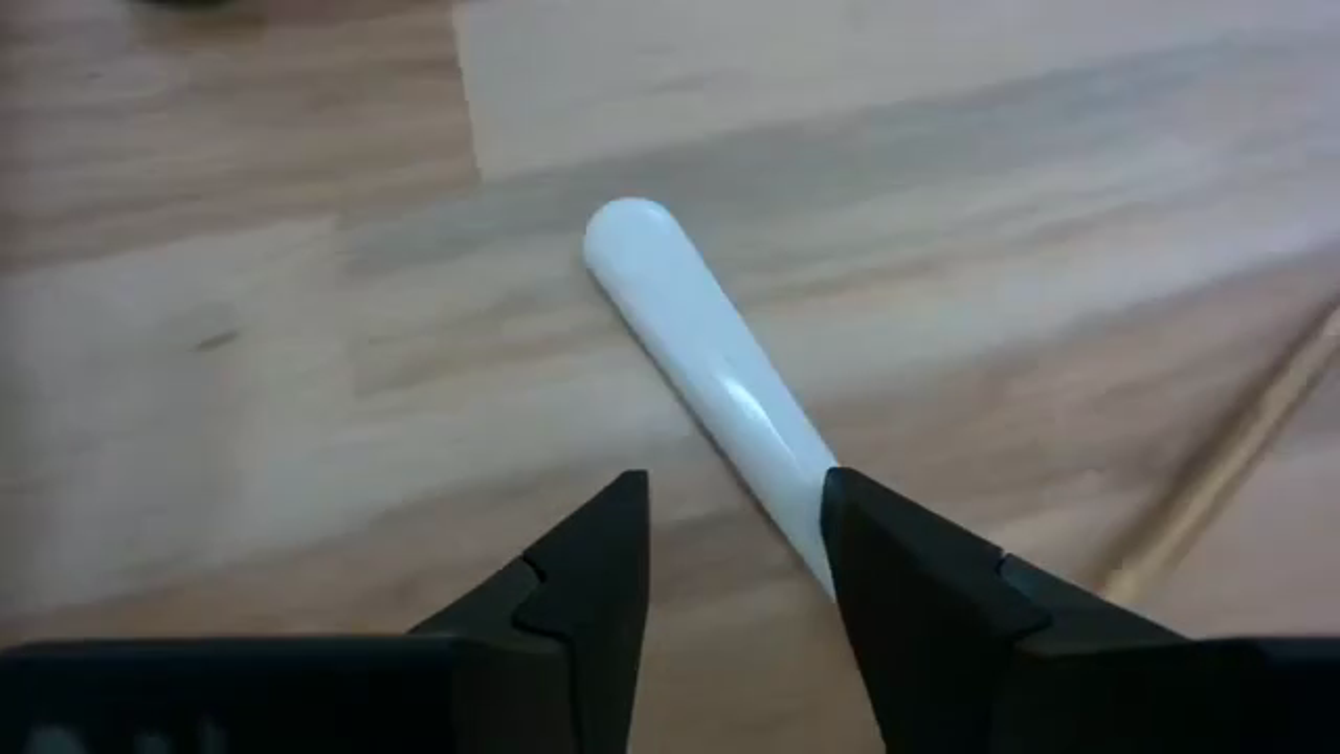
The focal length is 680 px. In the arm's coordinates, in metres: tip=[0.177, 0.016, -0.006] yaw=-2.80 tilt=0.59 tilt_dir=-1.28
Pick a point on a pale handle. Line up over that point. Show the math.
Pale handle: pixel (702, 367)
Spot straight below the gripper: (733, 505)
Offset right in the image ≈ -0.006 m
Offset up in the image ≈ 0.022 m
Image right, in the arm's axes = (cos(yaw), sin(yaw)) = (cos(-2.80), sin(-2.80)) = (-0.942, -0.335)
Image up, in the arm's axes = (-sin(yaw), cos(yaw)) = (0.335, -0.942)
Move = offset right × image right + offset up × image up = -0.006 × (-0.942, -0.335) + 0.022 × (0.335, -0.942) = (0.013, -0.019) m
New position = tip + move = (0.177, 0.016) + (0.013, -0.019) = (0.190, -0.003) m
Distance to move = √(0.013² + (-0.019)²) = 0.023 m
Lined up before moving (within 0.02 m)? 0.023 ≥ 0.02, so no
